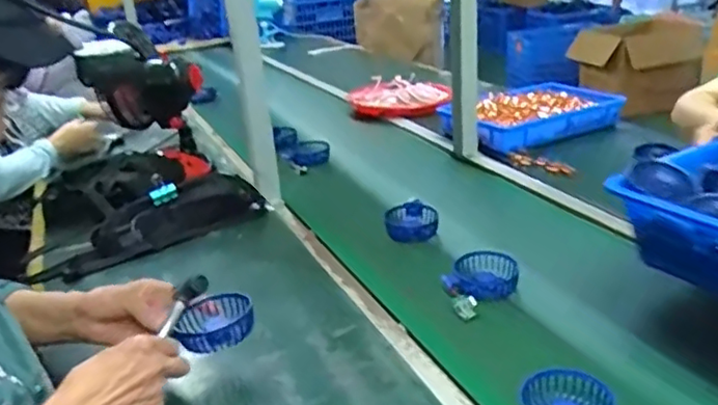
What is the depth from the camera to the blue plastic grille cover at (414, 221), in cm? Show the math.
Edges: (384, 221), (438, 221)
Physical size across the line of sight ≈ 8.9 cm
Size in pixels = 438 - 384 = 54 px
Focal length ≈ 640 px
Depth = focal length * physical size / size in pixels = 640 * 8.9 / 54 = 105.5 cm
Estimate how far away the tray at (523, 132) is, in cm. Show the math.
Edges: (446, 134), (623, 96)
Physical size across the line of sight ≈ 40.6 cm
Size in pixels = sqrt((623 - 446)^2 + (134 - 96)^2) = 181 px
Depth = focal length * physical size / size in pixels = 640 * 40.6 / 181 = 143.6 cm
